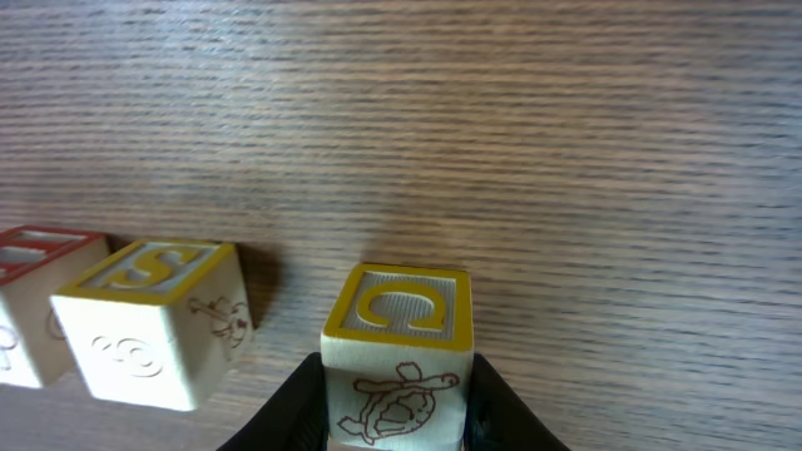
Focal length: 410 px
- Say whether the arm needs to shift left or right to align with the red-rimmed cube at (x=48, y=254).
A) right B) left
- B) left
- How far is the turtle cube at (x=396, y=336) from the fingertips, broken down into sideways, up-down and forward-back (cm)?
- right: 0.0 cm / up: 1.9 cm / back: 1.0 cm
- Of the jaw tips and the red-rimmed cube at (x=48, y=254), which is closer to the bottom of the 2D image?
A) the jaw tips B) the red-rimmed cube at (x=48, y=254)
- A) the jaw tips
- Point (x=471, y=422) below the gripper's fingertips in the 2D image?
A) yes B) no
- A) yes
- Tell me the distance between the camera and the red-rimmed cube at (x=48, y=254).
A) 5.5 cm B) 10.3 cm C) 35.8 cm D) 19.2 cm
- B) 10.3 cm
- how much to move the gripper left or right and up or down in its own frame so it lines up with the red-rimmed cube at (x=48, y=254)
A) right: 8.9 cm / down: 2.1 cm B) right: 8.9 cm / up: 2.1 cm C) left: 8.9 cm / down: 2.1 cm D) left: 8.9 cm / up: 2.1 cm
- D) left: 8.9 cm / up: 2.1 cm
